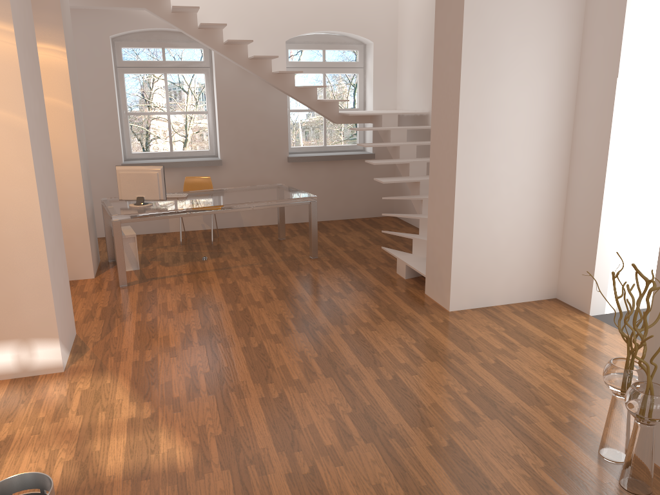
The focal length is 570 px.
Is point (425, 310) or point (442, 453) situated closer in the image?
point (442, 453)

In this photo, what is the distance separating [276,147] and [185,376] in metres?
4.89

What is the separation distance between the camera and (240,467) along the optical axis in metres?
3.01

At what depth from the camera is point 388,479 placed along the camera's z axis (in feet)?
9.54

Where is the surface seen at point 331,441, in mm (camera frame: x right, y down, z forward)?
(9, 1096, 3225)

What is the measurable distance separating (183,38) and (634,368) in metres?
7.01

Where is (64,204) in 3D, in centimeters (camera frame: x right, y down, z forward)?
(-272, -44, 587)

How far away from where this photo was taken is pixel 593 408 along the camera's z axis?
3.53 meters

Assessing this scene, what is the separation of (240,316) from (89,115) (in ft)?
13.5

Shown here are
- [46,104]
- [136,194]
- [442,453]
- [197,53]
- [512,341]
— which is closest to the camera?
[442,453]

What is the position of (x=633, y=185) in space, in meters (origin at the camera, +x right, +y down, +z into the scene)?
(2.54, -0.51, 4.78)

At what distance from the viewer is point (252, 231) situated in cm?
813

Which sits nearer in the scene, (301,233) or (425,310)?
(425,310)

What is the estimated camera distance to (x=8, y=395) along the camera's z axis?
12.3 ft

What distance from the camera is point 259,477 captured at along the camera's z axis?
9.62 ft

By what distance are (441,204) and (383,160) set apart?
1.88m

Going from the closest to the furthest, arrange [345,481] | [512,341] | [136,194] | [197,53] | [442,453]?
[345,481] < [442,453] < [512,341] < [136,194] < [197,53]

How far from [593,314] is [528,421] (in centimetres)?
202

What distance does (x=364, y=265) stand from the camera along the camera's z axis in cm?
650

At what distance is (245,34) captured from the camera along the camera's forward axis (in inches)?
306

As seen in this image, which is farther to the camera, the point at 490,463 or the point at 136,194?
the point at 136,194

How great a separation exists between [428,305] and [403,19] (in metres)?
4.77

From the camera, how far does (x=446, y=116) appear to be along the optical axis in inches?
191
